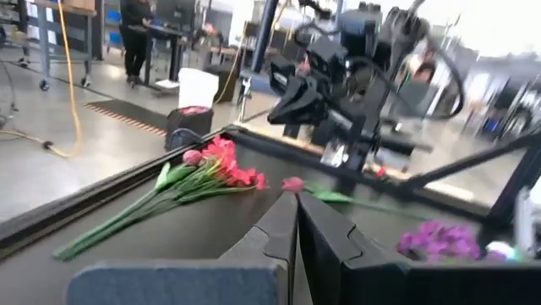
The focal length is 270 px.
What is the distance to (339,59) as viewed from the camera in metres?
0.37

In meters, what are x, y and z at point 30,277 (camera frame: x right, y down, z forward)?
(-0.246, 0.124, 0.275)

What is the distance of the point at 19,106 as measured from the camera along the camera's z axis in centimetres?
269.2

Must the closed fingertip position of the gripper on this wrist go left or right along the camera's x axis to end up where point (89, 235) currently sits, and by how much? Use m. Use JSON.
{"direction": "left", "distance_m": 0.237}

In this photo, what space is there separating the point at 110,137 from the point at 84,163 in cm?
53.6

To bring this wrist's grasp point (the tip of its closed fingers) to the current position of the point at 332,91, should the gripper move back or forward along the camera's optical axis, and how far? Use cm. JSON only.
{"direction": "forward", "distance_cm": 29.5}

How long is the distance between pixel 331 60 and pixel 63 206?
40.1 centimetres

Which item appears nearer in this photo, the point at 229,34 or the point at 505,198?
the point at 505,198

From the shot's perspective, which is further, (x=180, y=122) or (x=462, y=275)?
(x=180, y=122)

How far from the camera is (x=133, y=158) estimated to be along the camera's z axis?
2.26 m

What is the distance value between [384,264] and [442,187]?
830mm

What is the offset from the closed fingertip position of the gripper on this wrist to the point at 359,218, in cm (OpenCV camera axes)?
(15.8, 10.3, 42.0)

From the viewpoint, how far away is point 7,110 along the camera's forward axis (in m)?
2.54

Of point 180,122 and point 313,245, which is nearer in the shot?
point 313,245

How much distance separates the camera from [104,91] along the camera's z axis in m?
3.70

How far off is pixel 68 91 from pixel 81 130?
1.34 m

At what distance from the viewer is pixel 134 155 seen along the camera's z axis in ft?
7.57

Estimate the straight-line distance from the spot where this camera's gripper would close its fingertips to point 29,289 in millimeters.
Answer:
311

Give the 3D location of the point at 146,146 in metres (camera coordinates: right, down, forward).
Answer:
(-1.164, -0.074, 2.515)

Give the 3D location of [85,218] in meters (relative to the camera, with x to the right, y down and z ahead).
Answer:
(-0.252, 0.085, 0.366)

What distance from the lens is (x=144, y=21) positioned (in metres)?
3.68

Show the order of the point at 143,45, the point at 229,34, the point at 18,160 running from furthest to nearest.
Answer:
1. the point at 229,34
2. the point at 143,45
3. the point at 18,160

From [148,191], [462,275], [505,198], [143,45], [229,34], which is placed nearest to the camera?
[462,275]

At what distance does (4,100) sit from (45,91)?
1.791ft

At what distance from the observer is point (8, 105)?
8.624 feet

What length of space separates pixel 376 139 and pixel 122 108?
3.34 meters

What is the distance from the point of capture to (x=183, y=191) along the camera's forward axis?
1.538 ft
